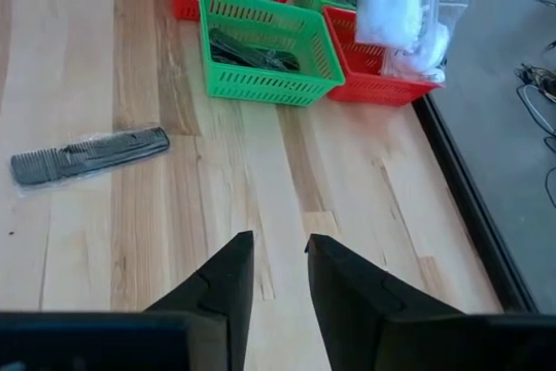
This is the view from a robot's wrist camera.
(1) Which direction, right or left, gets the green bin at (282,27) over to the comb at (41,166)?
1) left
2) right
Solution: 1
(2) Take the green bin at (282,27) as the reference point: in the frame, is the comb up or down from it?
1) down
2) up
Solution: 1
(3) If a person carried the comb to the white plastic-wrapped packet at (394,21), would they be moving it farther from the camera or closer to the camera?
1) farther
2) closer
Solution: 1
